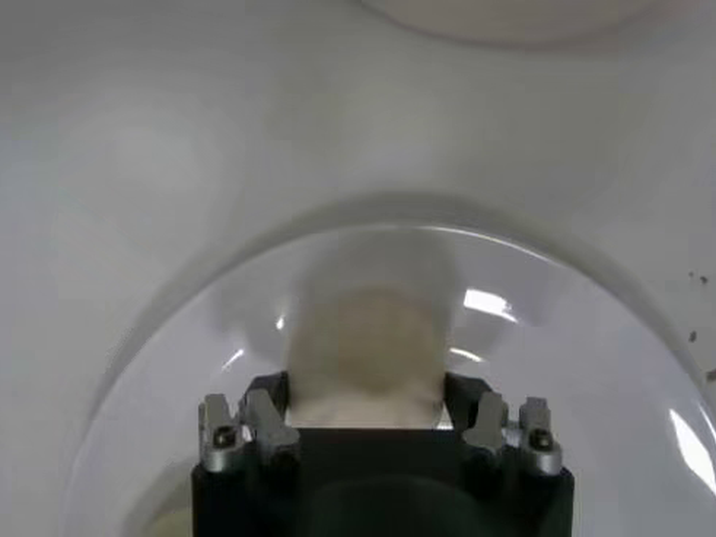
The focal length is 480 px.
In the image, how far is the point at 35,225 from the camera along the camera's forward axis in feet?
0.825

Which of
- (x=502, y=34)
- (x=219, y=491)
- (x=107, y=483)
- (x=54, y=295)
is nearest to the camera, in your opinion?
(x=219, y=491)

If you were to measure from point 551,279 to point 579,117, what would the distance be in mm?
101

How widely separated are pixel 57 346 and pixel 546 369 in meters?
0.253

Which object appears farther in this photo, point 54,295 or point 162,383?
point 54,295

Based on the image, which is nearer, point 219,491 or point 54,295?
point 219,491

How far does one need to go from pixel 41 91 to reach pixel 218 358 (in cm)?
18.1

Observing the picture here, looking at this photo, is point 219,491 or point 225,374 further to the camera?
point 225,374

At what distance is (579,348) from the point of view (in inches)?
9.36

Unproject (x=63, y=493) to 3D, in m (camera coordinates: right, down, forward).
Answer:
(-0.151, 0.115, 0.237)

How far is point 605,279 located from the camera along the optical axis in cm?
26.0

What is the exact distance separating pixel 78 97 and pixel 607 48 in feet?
0.984

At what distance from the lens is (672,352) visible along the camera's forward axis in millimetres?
258

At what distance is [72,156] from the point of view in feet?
0.841

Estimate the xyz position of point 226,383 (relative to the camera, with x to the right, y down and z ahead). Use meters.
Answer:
(-0.065, 0.056, 0.233)

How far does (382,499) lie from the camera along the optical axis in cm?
12.9

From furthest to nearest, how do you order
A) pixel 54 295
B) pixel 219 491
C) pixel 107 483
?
pixel 54 295 > pixel 107 483 > pixel 219 491

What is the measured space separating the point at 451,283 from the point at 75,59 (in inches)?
9.52

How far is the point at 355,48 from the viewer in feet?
0.882

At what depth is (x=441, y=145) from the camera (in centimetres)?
26.5

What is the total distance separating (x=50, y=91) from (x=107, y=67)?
0.034m

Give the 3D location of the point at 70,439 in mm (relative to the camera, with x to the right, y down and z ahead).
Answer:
(-149, 89, 240)

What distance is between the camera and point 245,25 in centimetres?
26.8
